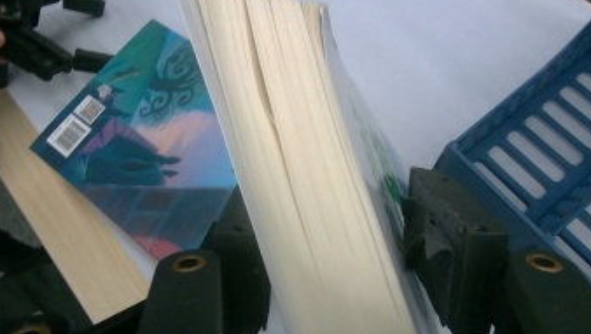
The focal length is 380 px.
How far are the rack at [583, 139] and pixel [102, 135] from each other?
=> About 0.431 m apart.
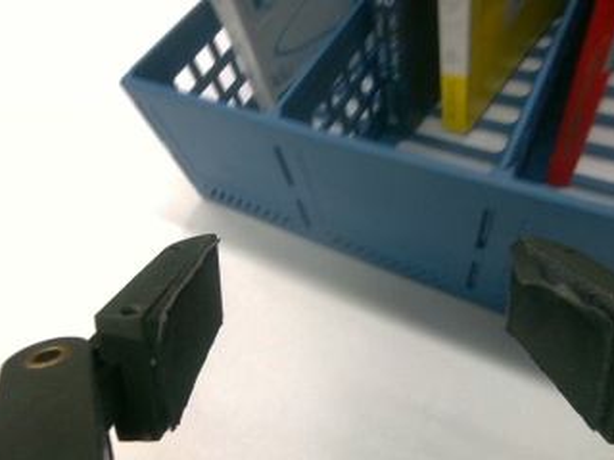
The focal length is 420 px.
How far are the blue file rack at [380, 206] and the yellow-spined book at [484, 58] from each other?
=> About 0.114 m apart.
